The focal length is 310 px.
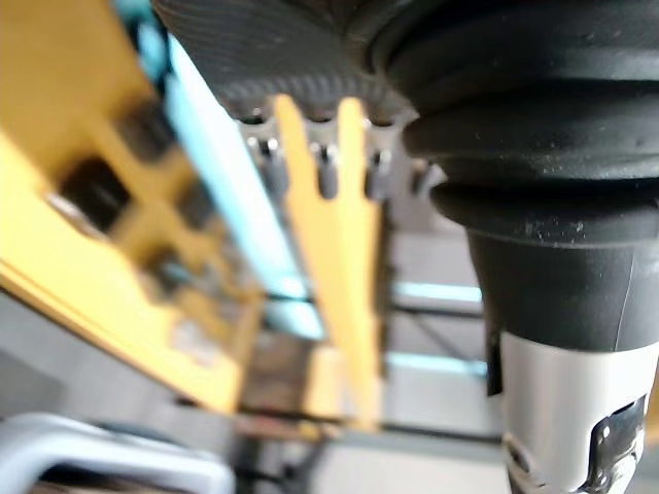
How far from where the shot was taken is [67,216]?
52.9 centimetres

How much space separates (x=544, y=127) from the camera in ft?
0.151

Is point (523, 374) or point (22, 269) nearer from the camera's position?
point (523, 374)

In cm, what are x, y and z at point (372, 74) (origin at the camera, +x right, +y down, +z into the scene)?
(0.8, -4.3, 7.5)

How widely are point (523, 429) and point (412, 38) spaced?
0.268 feet

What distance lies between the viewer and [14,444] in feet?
0.726

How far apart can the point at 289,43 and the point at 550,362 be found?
0.297 ft

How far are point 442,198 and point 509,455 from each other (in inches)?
2.47

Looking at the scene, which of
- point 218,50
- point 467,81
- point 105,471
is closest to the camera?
point 467,81

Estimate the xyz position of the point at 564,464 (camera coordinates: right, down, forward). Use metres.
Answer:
(0.047, 0.043, 0.066)

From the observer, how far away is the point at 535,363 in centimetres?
6.5

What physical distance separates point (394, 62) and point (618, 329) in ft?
0.208

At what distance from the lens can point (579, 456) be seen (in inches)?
2.53

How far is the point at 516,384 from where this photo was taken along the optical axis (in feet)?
0.228

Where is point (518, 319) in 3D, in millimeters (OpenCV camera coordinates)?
(36, 13, 65)

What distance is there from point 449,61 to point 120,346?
2.713 feet

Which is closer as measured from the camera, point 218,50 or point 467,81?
point 467,81

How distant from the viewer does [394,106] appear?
10.6 centimetres

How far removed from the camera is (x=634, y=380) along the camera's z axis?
0.058m

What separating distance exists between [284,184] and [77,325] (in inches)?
25.30

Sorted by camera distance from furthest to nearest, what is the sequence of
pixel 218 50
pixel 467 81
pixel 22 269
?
pixel 22 269 → pixel 218 50 → pixel 467 81

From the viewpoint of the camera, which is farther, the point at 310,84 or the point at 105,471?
the point at 105,471

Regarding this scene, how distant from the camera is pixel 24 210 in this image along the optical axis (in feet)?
1.558
